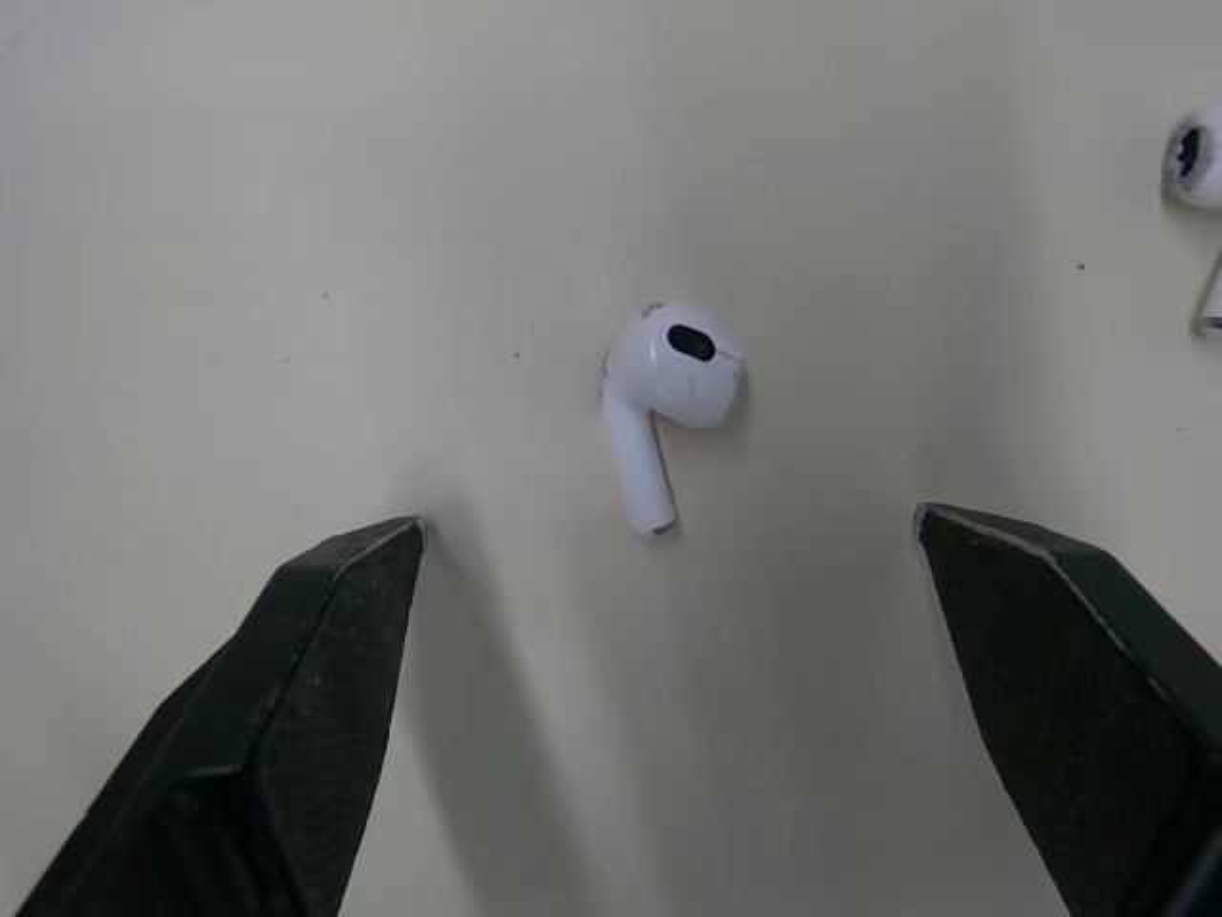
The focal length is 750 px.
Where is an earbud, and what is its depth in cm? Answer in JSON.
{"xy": [676, 367], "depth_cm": 9.1}
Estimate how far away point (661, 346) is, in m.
0.091
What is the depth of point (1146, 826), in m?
0.061
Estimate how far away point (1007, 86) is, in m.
0.093
